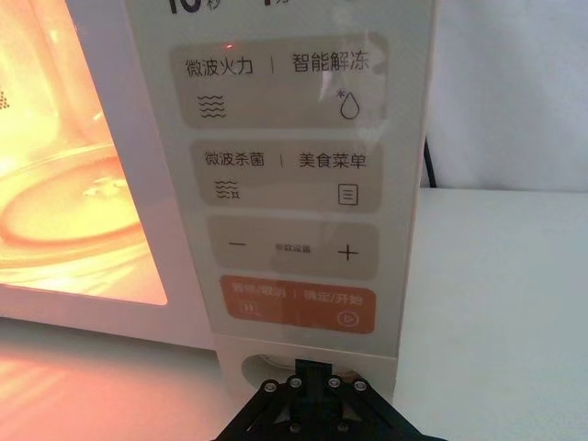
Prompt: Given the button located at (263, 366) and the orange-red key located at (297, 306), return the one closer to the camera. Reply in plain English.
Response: That's the orange-red key.

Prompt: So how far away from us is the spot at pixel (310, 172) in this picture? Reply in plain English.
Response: It's 108 millimetres away.

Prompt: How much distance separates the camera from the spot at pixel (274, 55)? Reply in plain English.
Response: Looks like 93 millimetres.

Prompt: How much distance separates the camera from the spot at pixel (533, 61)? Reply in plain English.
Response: Roughly 329 millimetres.

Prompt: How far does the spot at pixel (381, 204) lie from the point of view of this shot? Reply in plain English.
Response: Somewhere near 108 millimetres.

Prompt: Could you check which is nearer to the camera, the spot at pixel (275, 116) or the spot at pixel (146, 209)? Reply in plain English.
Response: Going with the spot at pixel (275, 116).

